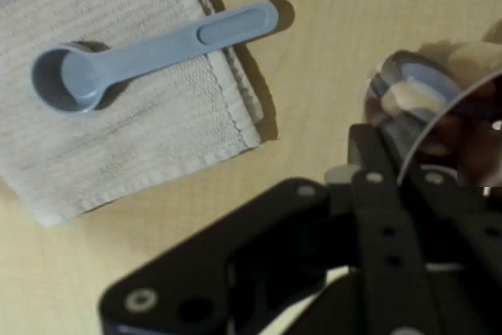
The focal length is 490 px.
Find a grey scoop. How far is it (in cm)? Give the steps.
Position in the image: (154, 54)
Edge pixels: (34, 87), (252, 40)
Apparent span = sqrt((252 - 34)^2 + (87 - 40)^2) = 223 px
Actual span ≈ 13.2 cm
Depth = focal length * actual span / apparent span = 490 * 13.2 / 223 = 29.0 cm
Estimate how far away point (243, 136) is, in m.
0.30
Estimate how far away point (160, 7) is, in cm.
27.8
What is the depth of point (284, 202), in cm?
11.6
